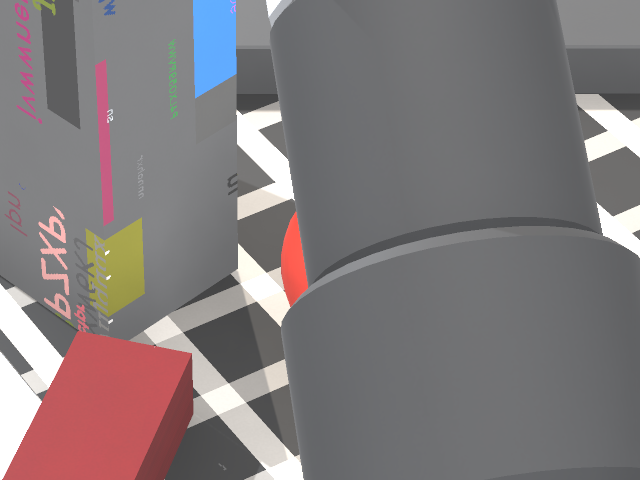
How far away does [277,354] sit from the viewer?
826 mm

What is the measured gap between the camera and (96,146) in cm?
77.1

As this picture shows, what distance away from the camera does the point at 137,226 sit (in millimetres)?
803

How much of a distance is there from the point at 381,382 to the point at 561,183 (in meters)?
0.051

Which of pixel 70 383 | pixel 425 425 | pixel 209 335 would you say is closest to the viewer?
pixel 425 425

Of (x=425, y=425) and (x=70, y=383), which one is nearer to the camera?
(x=425, y=425)

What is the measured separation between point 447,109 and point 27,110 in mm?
359

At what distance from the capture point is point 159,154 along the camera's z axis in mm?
794

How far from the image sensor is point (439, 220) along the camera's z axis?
17.43 inches

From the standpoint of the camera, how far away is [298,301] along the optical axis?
0.451 metres

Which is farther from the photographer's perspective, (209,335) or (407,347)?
(209,335)

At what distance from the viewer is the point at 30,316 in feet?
2.750

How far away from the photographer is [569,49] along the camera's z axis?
920 mm

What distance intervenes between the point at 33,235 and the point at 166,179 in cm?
5.1

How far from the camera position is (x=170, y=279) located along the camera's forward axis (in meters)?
0.830

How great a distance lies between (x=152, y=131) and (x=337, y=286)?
0.351 meters

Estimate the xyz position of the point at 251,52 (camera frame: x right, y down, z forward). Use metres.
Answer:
(-0.024, -0.067, 0.917)

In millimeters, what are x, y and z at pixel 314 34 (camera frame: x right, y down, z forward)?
(-1, -37, 463)

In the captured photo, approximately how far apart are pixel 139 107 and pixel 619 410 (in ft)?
1.201

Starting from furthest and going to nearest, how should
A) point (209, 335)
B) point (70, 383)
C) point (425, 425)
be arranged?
point (209, 335) → point (70, 383) → point (425, 425)

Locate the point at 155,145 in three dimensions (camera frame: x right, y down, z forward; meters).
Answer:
(-0.050, -0.029, 0.790)

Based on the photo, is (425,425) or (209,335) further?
(209,335)

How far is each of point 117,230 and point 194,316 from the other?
0.056 meters
